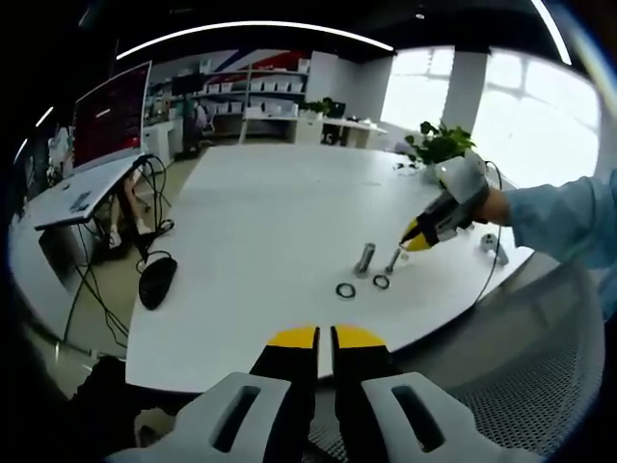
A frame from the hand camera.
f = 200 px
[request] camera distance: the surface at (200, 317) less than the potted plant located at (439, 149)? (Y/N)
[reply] Y
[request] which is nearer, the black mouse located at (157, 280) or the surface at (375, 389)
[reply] The surface at (375, 389)
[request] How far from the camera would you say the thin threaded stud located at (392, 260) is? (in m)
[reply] Roughly 0.387 meters
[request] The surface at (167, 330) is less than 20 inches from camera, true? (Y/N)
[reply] Y
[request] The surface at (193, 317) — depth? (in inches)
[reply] Roughly 10.1 inches
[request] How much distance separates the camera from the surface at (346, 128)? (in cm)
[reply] Roughly 307.0 centimeters
